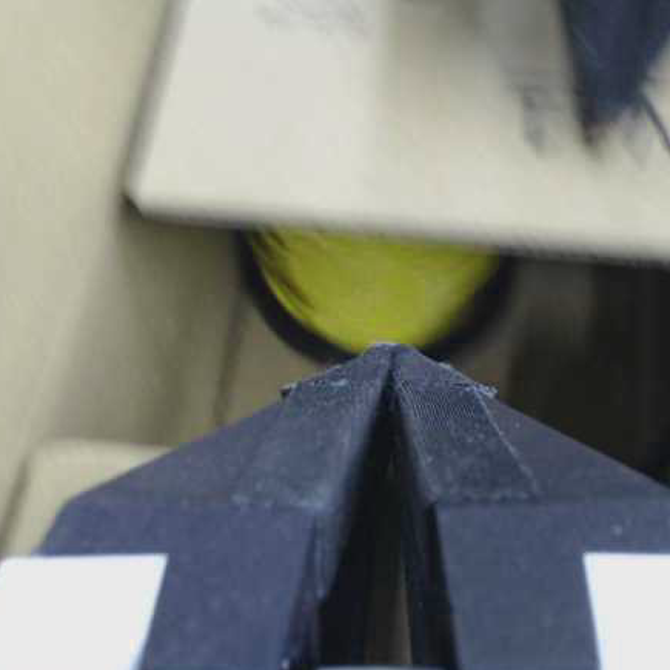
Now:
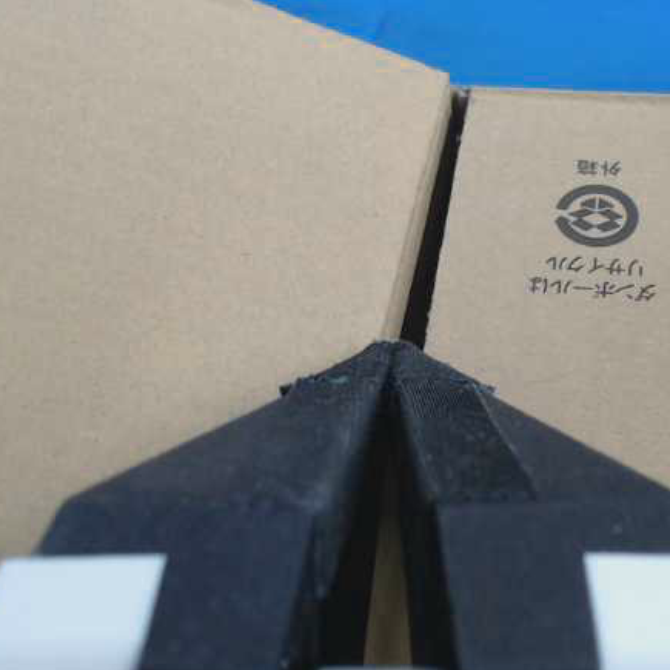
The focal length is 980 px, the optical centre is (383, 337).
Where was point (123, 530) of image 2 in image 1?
on the gripper
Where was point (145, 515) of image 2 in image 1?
on the gripper
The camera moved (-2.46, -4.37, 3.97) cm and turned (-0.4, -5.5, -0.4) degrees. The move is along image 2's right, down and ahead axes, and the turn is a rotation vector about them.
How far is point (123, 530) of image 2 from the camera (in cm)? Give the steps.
Same point in image 1: it moves with the camera, so can't triangulate
Depth ≈ 7.3 cm
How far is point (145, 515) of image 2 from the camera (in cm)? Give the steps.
Same point in image 1: it moves with the camera, so can't triangulate
Depth ≈ 7.5 cm
